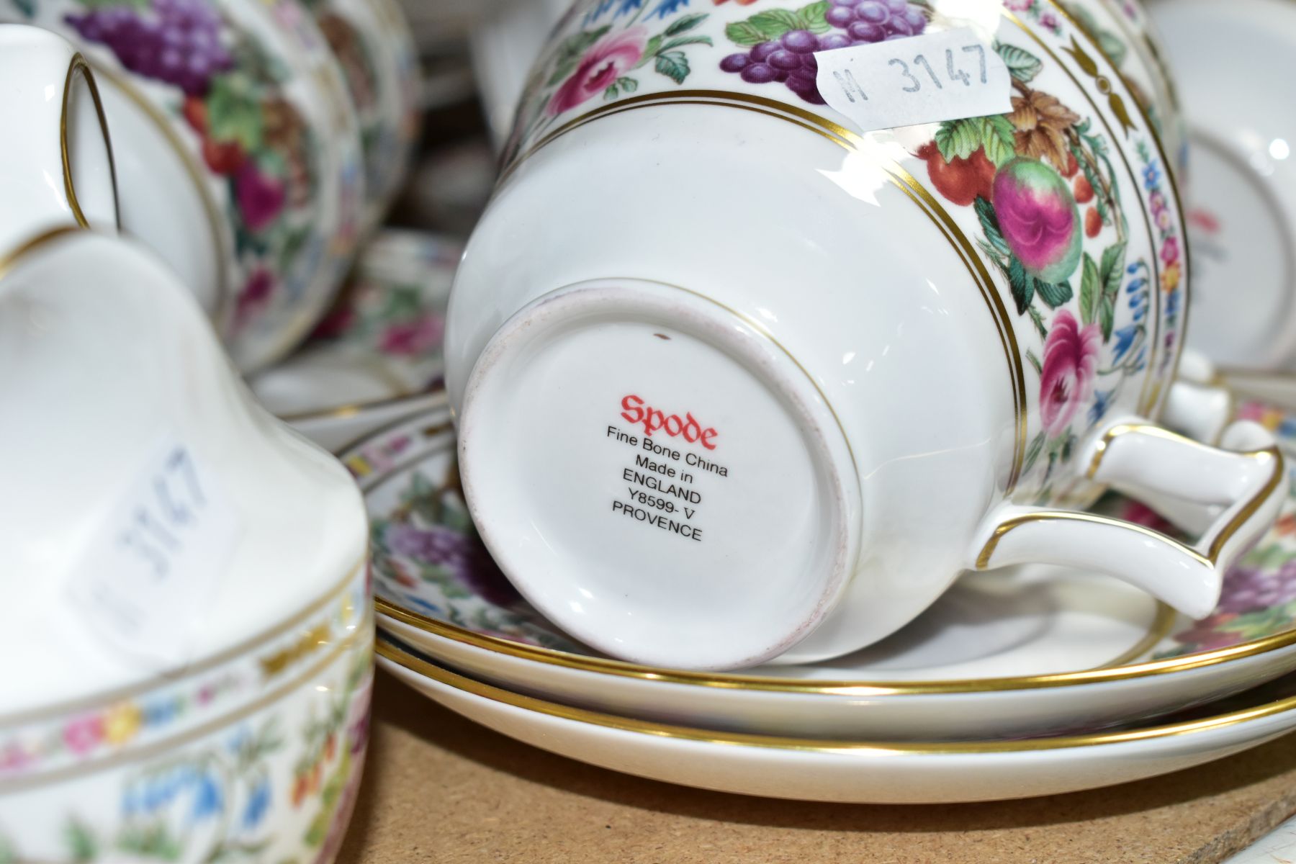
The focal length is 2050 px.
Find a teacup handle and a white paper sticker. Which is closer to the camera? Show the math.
Teacup handle: pixel (1145, 547), depth ≈ 26.5 cm
White paper sticker: pixel (157, 557), depth ≈ 21.4 cm
Depths: 21.4 < 26.5
Closer: white paper sticker
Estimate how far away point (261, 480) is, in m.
0.229
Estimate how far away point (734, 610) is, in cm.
26.5
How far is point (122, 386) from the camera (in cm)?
21.5
